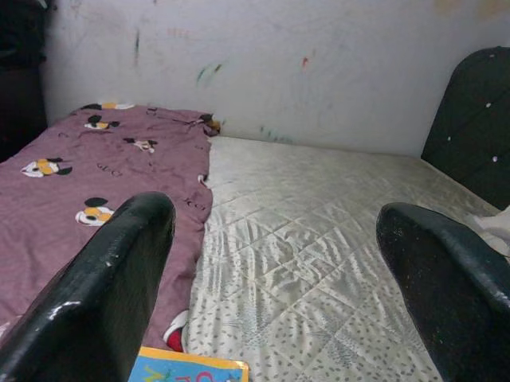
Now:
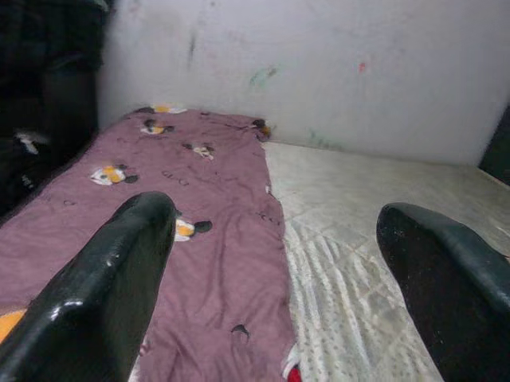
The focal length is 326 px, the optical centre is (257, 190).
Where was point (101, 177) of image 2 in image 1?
[33, 169]
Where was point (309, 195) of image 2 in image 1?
[244, 184]
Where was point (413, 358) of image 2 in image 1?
[300, 322]
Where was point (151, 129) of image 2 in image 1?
[95, 124]
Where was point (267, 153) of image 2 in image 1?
[213, 146]
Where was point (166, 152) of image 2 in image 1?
[107, 145]
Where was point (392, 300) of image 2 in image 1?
[297, 274]
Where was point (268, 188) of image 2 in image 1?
[200, 177]
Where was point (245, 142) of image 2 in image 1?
[191, 136]
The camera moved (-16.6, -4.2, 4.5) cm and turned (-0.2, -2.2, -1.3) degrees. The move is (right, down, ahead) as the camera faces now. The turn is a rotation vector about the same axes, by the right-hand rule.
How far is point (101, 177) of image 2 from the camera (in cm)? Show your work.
Match in image 1: (33, 169)
Lens distortion: small
Corrected for the turn = (33, 169) rotated by (0.2, 2.2, 1.3) degrees = (51, 164)
Disparity in x = 51 − 101 = -50 px
Pixels from centre = 51 − 257 = -206 px
Depth = (focal length × move right − pixels from centre × move ahead) / disparity = (326 × (-16.6) − (-206) × 4.5) / (-50) = (-5411.6 − (-927)) / (-50) = -4484.6 / (-50) = 89.7 cm
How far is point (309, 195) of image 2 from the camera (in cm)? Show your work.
Match in image 1: (244, 184)
Lens distortion: small
Corrected for the turn = (244, 184) rotated by (0.2, 2.2, 1.3) degrees = (257, 183)
Disparity in x = 257 − 309 = -52 px
Pixels from centre = 257 − 257 = 0 px
Depth = (focal length × move right − pixels from centre × move ahead) / disparity = (326 × (-16.6) − 0 × 4.5) / (-52) = (-5411.6 − 0) / (-52) = -5411.6 / (-52) = 104.1 cm
